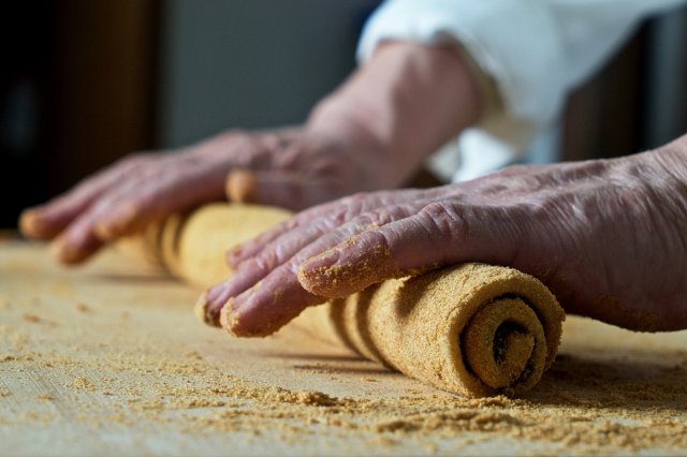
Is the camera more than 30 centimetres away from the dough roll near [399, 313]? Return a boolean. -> True
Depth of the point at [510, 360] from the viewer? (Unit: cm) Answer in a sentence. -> The camera is separated from the point at [510, 360] by 65.8 centimetres.
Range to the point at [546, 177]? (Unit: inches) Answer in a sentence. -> The range from the camera to the point at [546, 177] is 28.6 inches.
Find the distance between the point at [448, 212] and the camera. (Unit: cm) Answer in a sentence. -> The distance from the camera to the point at [448, 212] is 68.0 centimetres.
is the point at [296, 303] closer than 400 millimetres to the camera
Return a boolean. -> False
